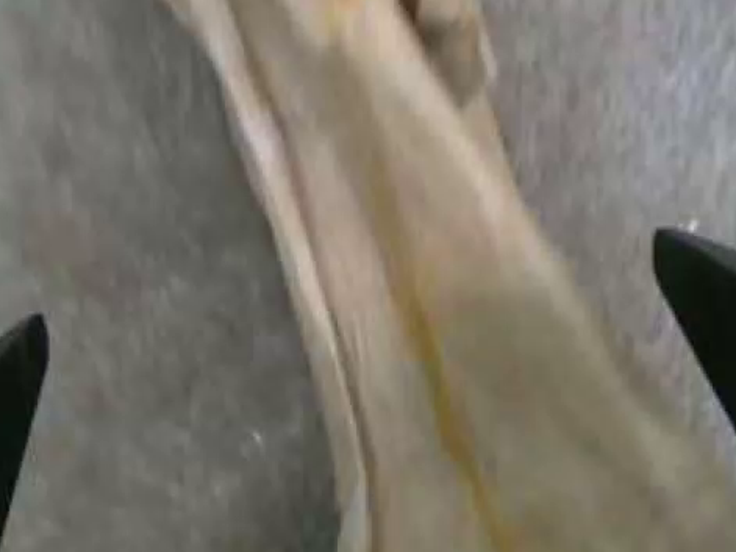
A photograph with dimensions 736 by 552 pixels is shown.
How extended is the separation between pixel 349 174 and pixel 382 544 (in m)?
0.043

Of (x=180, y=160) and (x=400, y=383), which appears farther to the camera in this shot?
(x=180, y=160)

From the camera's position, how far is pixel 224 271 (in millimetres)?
159

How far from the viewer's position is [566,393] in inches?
4.30

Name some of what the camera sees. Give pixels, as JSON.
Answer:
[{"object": "brown paper", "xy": [396, 236]}]

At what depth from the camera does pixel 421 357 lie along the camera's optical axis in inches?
4.74

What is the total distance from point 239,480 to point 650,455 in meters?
0.078

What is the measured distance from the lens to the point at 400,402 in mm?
122

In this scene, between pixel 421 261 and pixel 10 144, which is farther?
pixel 10 144

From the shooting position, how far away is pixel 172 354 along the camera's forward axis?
0.154 m

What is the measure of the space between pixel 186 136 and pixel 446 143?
0.072m

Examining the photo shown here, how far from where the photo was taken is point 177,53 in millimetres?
165

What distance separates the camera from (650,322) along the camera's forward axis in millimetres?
174

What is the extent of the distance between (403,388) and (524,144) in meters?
0.071

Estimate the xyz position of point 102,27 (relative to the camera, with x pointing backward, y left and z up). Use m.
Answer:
(-0.163, 0.059, 0.041)

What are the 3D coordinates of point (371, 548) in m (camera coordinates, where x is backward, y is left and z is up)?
(-0.123, 0.000, -0.031)

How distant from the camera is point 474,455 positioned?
4.67 inches
